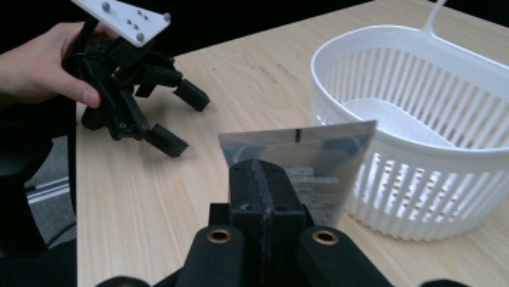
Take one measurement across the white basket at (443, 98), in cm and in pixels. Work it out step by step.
Physical span ≈ 17.1 cm
Edges: (387, 26), (471, 228)
Span in the image = √((471 − 387)² + (228 − 26)²) = 219 px
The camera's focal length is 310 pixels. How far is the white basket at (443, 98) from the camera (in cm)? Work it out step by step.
Distance = focal length × physical span / span in the image = 310 × 17.1 / 219 = 24.2 cm
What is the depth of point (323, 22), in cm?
51.9
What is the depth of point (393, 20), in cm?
49.2
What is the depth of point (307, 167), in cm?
12.1
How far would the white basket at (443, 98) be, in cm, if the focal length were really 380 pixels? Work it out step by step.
Distance = focal length × physical span / span in the image = 380 × 17.1 / 219 = 29.7 cm
